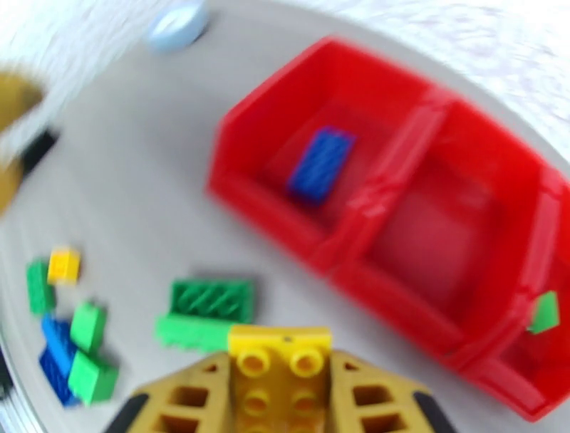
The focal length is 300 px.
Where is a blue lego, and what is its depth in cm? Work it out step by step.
Pixel: (313, 178)
Endpoints: (304, 155), (338, 172)
Span in the image = √((338 - 304)² + (172 - 155)²) = 38 px
True span ≈ 3.3 cm
Depth = focal length · true span / span in the image = 300 · 3.3 / 38 = 26.1 cm
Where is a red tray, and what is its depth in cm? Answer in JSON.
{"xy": [438, 228], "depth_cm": 23.3}
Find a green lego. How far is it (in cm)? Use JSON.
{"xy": [40, 292], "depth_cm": 23.1}
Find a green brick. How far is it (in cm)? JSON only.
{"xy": [87, 323], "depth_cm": 21.7}
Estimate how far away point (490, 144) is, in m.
0.20
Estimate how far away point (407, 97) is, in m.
0.23
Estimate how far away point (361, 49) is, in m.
0.23
